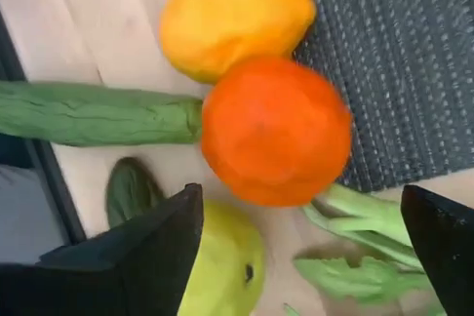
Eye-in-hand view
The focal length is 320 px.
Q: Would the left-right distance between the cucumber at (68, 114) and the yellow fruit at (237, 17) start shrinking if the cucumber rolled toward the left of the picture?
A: No.
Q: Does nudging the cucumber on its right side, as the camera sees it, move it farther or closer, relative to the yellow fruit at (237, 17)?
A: Farther.
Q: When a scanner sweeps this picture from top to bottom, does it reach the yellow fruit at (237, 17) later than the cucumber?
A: No.
